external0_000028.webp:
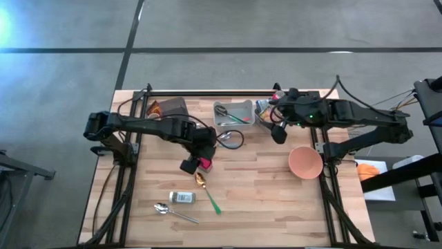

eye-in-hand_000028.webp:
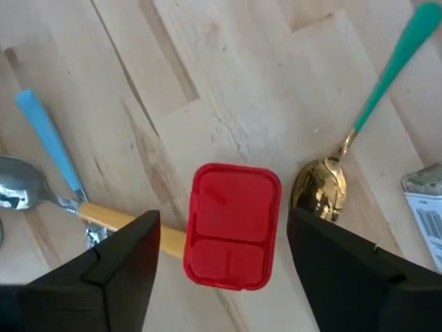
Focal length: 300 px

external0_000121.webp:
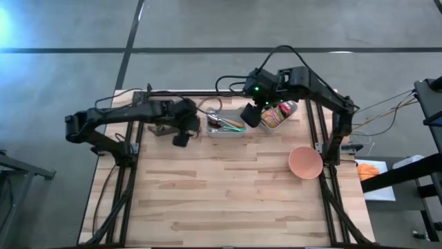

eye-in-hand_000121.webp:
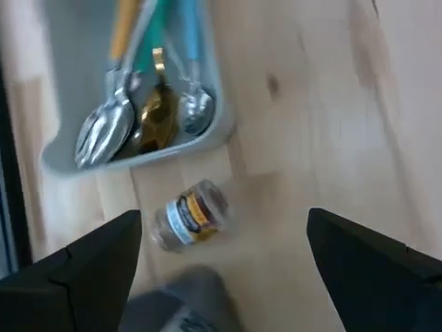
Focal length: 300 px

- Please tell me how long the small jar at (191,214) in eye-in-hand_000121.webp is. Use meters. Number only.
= 0.064
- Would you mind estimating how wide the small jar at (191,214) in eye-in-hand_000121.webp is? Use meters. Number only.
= 0.037
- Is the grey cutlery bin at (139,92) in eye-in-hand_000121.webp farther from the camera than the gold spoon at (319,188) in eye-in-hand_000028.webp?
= Yes
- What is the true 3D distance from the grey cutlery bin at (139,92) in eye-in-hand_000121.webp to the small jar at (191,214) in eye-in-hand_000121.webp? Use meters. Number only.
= 0.112
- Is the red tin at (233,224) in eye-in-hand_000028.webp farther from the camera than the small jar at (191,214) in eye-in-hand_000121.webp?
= No
